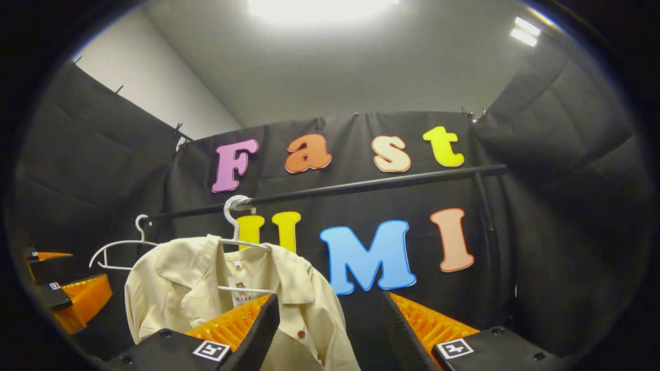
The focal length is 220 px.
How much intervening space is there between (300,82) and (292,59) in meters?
0.368

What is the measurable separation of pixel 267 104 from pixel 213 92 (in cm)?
73.1

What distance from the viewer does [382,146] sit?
995 mm

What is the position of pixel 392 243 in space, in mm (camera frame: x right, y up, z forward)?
(242, -250, 754)

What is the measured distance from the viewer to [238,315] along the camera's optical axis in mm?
97

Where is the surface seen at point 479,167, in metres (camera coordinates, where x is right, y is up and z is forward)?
(0.212, 0.036, 0.247)

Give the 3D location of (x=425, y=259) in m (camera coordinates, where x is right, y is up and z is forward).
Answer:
(0.377, -0.318, 0.718)

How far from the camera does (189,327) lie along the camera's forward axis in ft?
0.706

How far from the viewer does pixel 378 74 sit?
1.991 metres

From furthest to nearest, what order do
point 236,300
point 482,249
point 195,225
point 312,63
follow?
point 312,63
point 195,225
point 482,249
point 236,300

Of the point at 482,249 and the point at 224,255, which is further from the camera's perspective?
the point at 482,249

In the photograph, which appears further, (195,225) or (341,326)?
(195,225)

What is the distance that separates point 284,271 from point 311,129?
932mm

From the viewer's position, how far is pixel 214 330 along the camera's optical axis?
74 mm

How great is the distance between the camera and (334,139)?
1055mm

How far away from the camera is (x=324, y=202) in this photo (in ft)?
2.921

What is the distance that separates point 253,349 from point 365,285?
723 mm

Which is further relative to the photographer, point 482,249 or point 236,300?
point 482,249

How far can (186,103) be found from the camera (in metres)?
1.696

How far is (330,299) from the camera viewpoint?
36.1 centimetres

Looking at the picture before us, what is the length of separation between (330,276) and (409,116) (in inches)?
40.41

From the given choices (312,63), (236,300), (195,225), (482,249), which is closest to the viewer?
(236,300)

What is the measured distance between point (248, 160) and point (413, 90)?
6.930 ft
